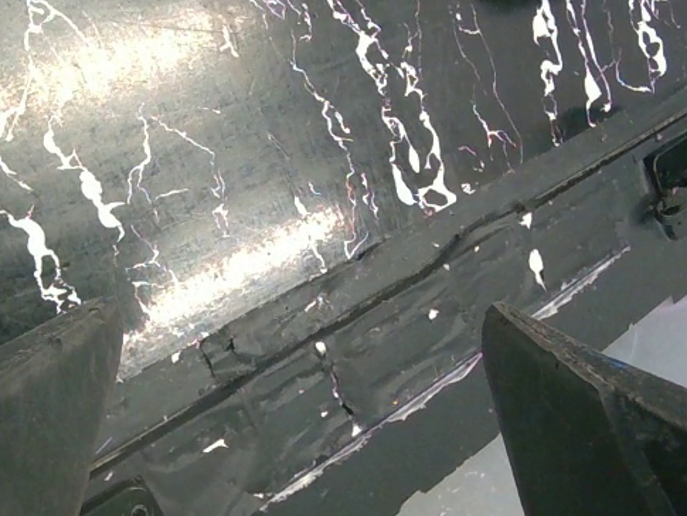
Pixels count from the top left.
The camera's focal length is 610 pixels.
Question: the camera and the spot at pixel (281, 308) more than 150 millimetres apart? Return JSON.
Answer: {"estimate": true}

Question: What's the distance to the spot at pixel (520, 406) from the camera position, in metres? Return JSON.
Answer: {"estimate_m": 0.127}

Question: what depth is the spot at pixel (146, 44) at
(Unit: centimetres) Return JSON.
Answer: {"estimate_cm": 28.8}

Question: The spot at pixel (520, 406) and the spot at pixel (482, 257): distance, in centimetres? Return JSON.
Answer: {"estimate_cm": 27.9}

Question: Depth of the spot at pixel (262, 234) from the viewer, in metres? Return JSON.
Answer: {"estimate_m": 0.322}

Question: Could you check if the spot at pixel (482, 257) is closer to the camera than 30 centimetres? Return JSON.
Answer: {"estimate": false}

